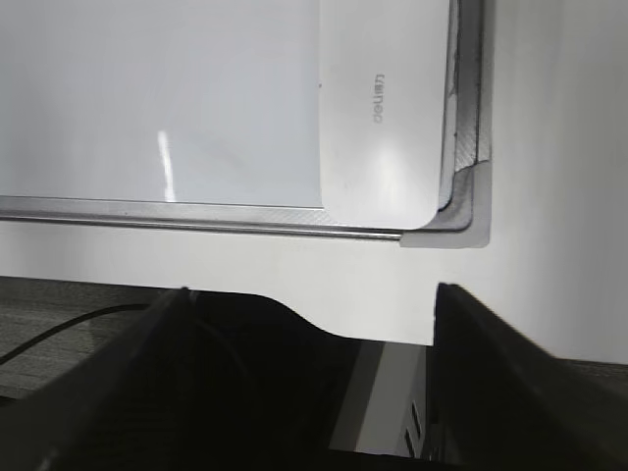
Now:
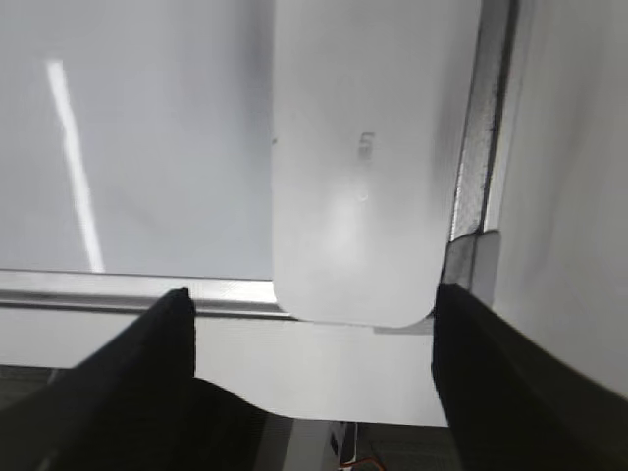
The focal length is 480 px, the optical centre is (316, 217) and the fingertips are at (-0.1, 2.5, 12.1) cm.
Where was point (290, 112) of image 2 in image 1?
[329, 61]
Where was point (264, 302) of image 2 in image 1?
[320, 223]
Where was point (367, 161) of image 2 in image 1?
[380, 94]
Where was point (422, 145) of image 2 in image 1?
[418, 81]
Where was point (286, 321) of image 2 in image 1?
[337, 238]
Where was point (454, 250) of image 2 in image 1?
[458, 179]
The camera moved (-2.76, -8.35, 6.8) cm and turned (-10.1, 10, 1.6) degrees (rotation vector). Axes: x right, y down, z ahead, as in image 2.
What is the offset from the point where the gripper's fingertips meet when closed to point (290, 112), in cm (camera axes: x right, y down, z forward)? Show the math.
Match in image 1: (329, 61)
Lens distortion: small
Without the rotation = (329, 61) rotated by (10.1, -10, -1.6) degrees = (236, -41)
Parallax in y = -41 - 112 = -153 px
Pixels from centre = -41 - 217 = -258 px
Depth = (focal length * move down - pixels from centre * move ahead) / parallax = (480 * (-8.35) - (-258) * 6.8) / (-153) = (-4008 - (-1754.4)) / (-153) = -2253.6 / (-153) = 14.7 cm
Right of the camera = (x - centre x) * depth / focal length = (290 - 316) * 14.7 / 480 = -0.8 cm
Down from the camera = (y - centre y) * depth / focal length = (112 - 217) * 14.7 / 480 = -3.2 cm
Offset = (right, down, depth) - fingertips = (-0.8, -3.2, 14.7) - (-0.1, 2.5, 12.1) = (-0.7, -5.7, 2.6) cm
Is that point where the fingertips would close? no
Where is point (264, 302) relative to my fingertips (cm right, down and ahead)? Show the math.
Match in image 1: (320, 223)
Lens distortion: small
Without the rotation = (320, 223) rotated by (10.1, -10, -1.6) degrees = (234, 138)
Parallax in y = 138 - 302 = -164 px
Pixels from centre = 138 - 217 = -79 px
Depth = (focal length * move down - pixels from centre * move ahead) / parallax = (480 * (-8.35) - (-79) * 6.8) / (-164) = (-4008 - (-537.2)) / (-164) = -3470.8 / (-164) = 21.2 cm
Right of the camera = (x - centre x) * depth / focal length = (264 - 316) * 21.2 / 480 = -2.3 cm
Down from the camera = (y - centre y) * depth / focal length = (302 - 217) * 21.2 / 480 = 3.8 cm
Offset = (right, down, depth) - fingertips = (-2.3, 3.8, 21.2) - (-0.1, 2.5, 12.1) = (-2.2, 1.3, 9.1) cm
Is that point where the fingertips would close? no
